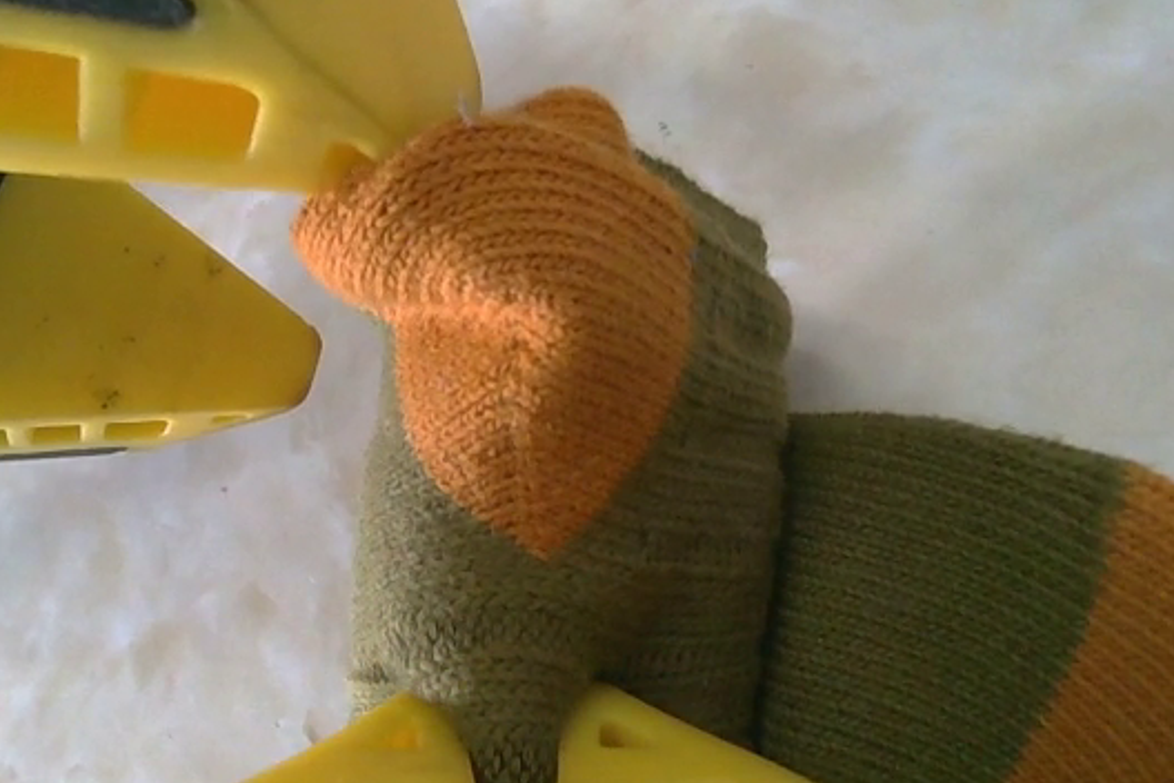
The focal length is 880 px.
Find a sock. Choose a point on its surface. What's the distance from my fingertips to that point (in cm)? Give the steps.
Where the fingertips would meet: pixel (490, 745), depth ≈ 9.3 cm
Sock: pixel (570, 506), depth ≈ 8.2 cm
Ahead = object depth − fingertip depth = 8.2 − 9.3 = -1.1 cm
Right of the fingertips ≈ 0.7 cm
Down from the fingertips ≈ -2.7 cm
Distance = √(ahead² + right² + down²) = √((-1.1)² + 0.7² + (-2.7)²) = 3.0 cm
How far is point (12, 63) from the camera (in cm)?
6.2
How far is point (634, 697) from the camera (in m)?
0.09
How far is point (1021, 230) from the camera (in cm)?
11.6
